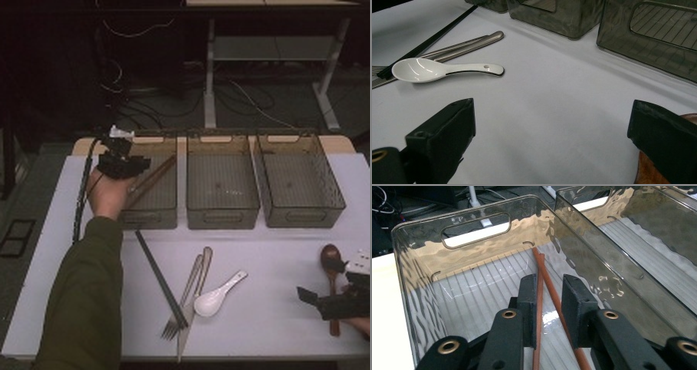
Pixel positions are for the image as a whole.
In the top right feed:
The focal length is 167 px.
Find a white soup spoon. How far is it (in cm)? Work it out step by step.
Location: (437, 70)
Edges: (392, 70), (504, 70)
Size in the image = 504 - 392 = 112 px
Physical size ≈ 13.3 cm
Depth = focal length · physical size / size in the image = 167 · 13.3 / 112 = 19.8 cm
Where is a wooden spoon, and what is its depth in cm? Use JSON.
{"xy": [653, 174], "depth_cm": 9.5}
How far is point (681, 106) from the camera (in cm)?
14.4
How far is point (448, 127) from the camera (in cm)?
6.5
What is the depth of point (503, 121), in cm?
15.7
